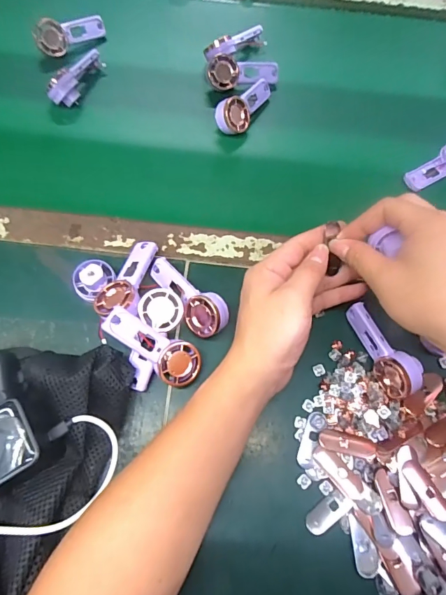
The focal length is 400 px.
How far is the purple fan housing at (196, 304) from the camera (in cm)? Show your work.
Opposite edges: (160, 256), (216, 334)
Physical span ≈ 9.3 cm
Span in the image = √((216 − 160)² + (334 − 256)²) = 96 px
Depth = focal length × physical span / span in the image = 400 × 9.3 / 96 = 38.8 cm
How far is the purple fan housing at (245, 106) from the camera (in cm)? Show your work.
Opposite edges: (216, 123), (271, 93)
Physical span ≈ 7.7 cm
Span in the image = √((271 − 216)² + (123 − 93)²) = 63 px
Depth = focal length × physical span / span in the image = 400 × 7.7 / 63 = 48.9 cm
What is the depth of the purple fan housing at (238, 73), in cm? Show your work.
Opposite edges: (206, 73), (278, 73)
Physical span ≈ 9.1 cm
Span in the image = 278 − 206 = 72 px
Depth = focal length × physical span / span in the image = 400 × 9.1 / 72 = 50.6 cm
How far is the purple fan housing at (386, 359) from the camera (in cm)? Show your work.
Opposite edges: (354, 303), (413, 393)
Physical span ≈ 10.2 cm
Span in the image = √((413 − 354)² + (393 − 303)²) = 108 px
Depth = focal length × physical span / span in the image = 400 × 10.2 / 108 = 37.8 cm
